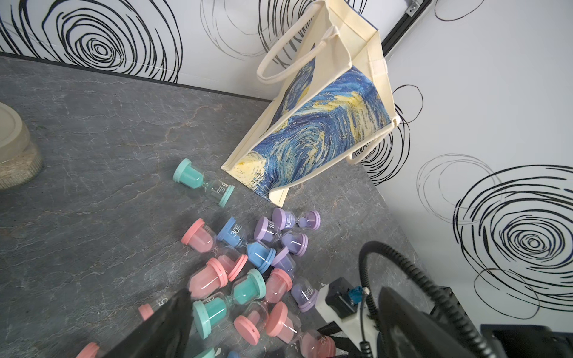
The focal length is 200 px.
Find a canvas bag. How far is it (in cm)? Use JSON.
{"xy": [331, 112], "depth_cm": 33.9}
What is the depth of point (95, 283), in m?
0.250
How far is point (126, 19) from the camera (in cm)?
39.5
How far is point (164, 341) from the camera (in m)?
0.074
